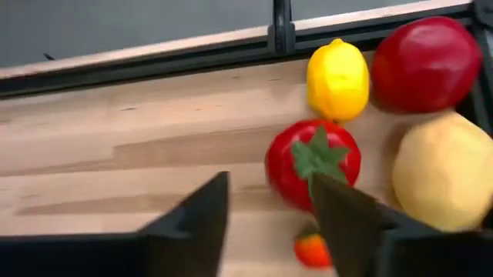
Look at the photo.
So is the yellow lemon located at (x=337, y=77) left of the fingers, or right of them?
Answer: Right.
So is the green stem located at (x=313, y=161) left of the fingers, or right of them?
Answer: Right.
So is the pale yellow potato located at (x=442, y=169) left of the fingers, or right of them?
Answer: Right.
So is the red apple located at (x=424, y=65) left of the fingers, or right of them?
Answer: Right.
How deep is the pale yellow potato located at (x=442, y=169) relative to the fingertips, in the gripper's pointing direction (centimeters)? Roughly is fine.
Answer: ~4 centimeters.
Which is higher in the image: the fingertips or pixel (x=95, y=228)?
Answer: The fingertips.
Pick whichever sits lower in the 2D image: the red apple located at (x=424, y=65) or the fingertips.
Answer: The fingertips.
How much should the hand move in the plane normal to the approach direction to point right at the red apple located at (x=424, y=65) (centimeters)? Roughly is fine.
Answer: Right 11 centimeters, up 4 centimeters.
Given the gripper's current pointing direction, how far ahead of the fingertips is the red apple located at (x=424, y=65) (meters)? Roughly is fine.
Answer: ~0.08 meters.
